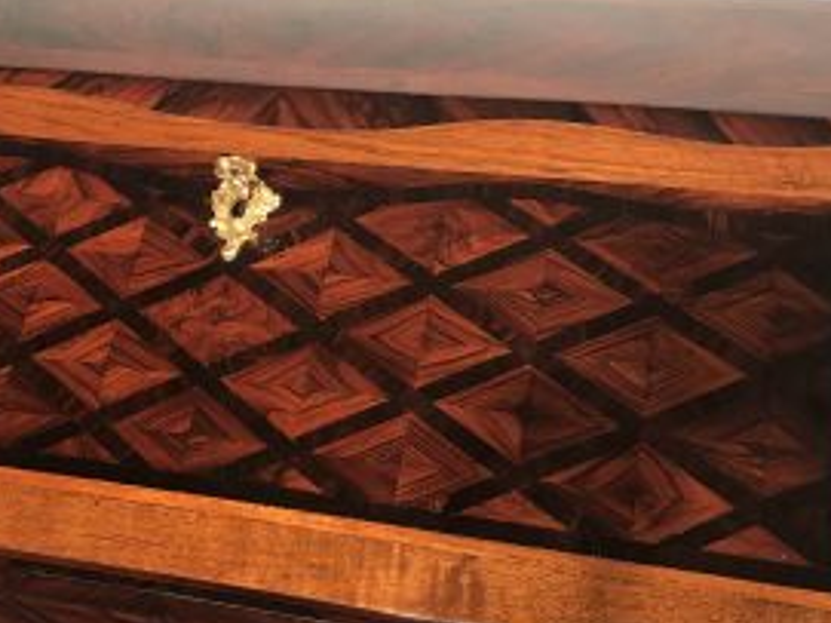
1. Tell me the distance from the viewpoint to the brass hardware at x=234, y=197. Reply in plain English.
I'd say 4 ft.
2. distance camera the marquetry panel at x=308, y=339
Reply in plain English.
Close to 4 ft.
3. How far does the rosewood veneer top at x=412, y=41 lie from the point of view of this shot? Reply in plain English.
About 5 ft.
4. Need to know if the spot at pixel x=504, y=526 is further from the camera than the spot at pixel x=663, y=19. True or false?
false
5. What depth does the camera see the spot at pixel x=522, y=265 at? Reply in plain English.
Around 4 ft.
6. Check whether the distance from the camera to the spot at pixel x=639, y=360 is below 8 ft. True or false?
true
